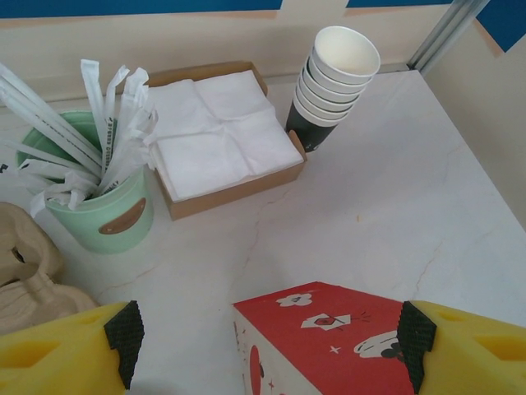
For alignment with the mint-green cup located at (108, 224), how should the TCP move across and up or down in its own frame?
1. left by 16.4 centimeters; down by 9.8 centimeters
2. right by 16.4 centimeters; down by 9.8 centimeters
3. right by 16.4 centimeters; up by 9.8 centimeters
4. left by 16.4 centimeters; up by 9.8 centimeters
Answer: 1. left by 16.4 centimeters; down by 9.8 centimeters
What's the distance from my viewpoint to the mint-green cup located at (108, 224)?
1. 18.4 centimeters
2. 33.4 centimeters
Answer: 2. 33.4 centimeters
